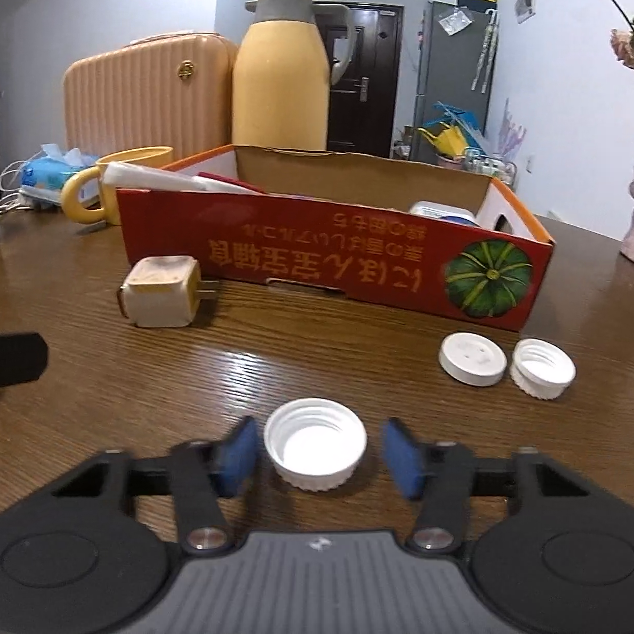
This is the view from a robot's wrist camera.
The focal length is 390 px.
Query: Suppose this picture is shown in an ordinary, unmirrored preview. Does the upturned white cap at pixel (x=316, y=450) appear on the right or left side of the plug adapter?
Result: Right.
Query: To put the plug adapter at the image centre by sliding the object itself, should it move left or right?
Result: Right.
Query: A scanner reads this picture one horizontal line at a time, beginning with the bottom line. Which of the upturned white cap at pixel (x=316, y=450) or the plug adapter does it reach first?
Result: The upturned white cap.
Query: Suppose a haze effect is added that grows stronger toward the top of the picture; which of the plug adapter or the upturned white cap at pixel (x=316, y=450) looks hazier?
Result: The plug adapter.
